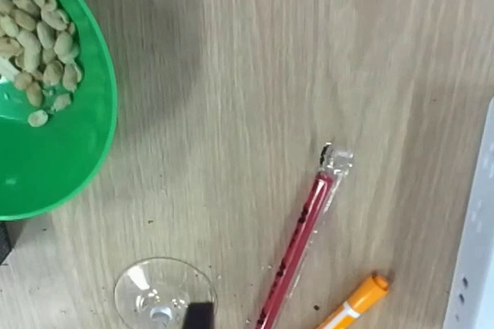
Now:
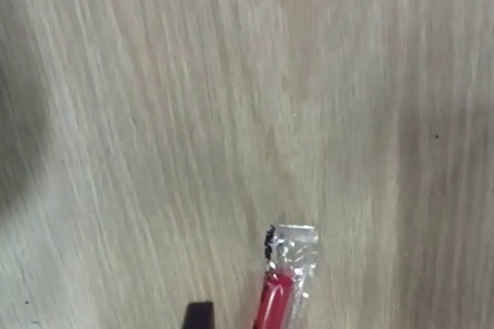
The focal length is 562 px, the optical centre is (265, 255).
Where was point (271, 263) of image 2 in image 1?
[321, 167]
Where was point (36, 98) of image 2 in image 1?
[196, 46]
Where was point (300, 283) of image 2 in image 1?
[337, 182]
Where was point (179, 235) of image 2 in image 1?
[266, 143]
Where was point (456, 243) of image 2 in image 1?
[436, 168]
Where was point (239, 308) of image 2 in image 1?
[295, 195]
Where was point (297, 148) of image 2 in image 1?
[349, 97]
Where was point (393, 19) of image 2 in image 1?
[420, 25]
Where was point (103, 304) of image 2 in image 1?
[209, 182]
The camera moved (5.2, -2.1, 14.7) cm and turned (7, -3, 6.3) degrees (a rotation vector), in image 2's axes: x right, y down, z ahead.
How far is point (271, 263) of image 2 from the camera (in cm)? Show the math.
Match in image 1: (321, 167)
Lens distortion: small
Without the rotation = (321, 167) rotated by (-7, 3, -6.3) degrees = (344, 229)
Parallax in x = 344 − 271 = 73 px
Pixels from centre = 344 − 265 = 79 px
Depth = (focal length × move right − pixels from centre × move ahead) ÷ parallax = (562 × 5.2 − 79 × 14.7) ÷ 73 = (2922.4 − 1161.3) ÷ 73 = 1761.1 ÷ 73 = 24.1 cm
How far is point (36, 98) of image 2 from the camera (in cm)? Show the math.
Match in image 1: (196, 46)
Lens distortion: small
Without the rotation = (196, 46) rotated by (-7, 3, -6.3) degrees = (210, 129)
Parallax in x = 210 − 36 = 174 px
Pixels from centre = 210 − 265 = -55 px
Depth = (focal length × move right − pixels from centre × move ahead) ÷ parallax = (562 × 5.2 − (-55) × 14.7) ÷ 174 = (2922.4 − (-808.5)) ÷ 174 = 3730.9 ÷ 174 = 21.4 cm
